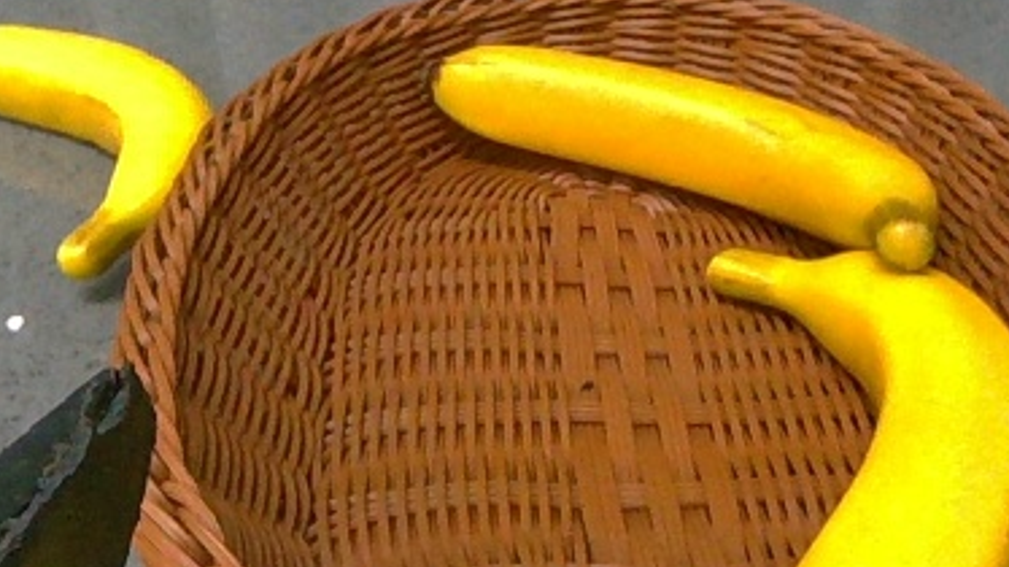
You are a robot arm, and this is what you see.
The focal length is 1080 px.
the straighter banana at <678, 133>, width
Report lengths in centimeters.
4.0 centimeters
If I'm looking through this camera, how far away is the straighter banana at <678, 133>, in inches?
14.8 inches
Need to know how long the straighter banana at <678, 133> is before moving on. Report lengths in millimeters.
178 millimeters
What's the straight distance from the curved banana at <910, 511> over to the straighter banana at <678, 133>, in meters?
0.171 meters
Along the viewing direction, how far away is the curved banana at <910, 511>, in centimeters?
22.8 centimeters
